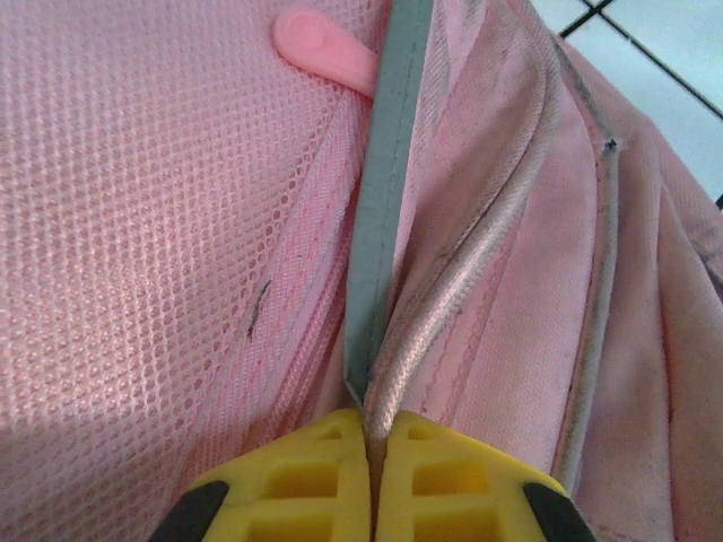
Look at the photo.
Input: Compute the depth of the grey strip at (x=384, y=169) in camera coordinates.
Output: 9.6 centimeters
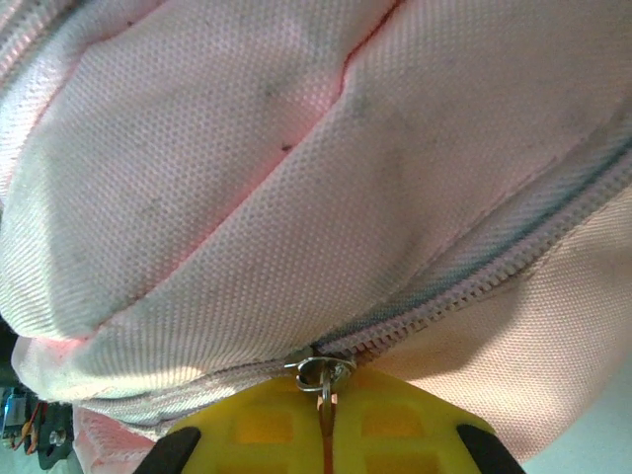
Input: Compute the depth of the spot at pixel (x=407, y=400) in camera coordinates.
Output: 7.1 centimeters
